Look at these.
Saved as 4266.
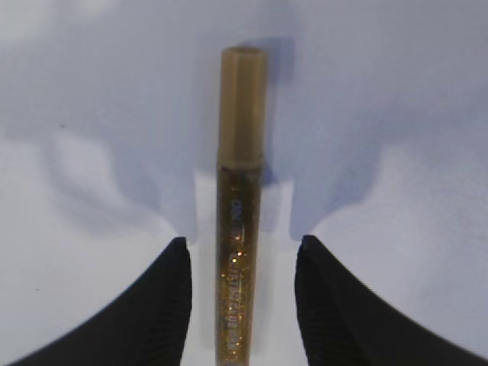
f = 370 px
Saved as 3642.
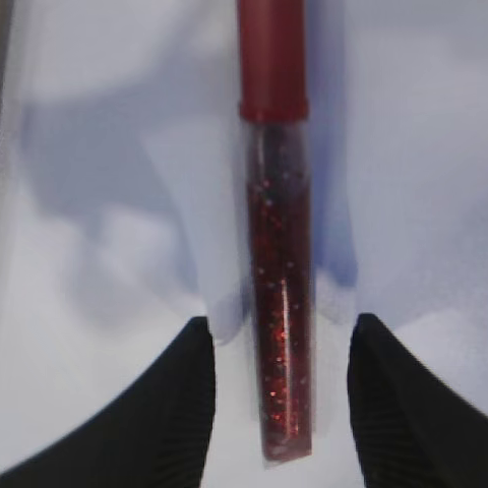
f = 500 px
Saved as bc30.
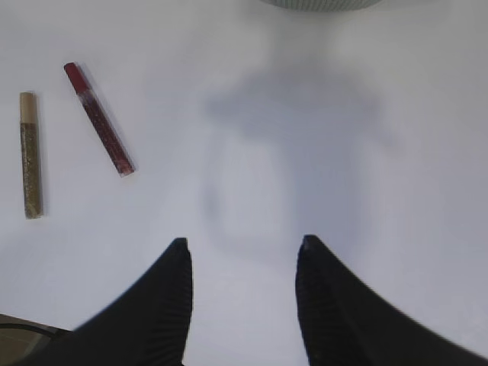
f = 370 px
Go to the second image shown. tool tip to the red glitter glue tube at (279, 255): 2.3 centimetres
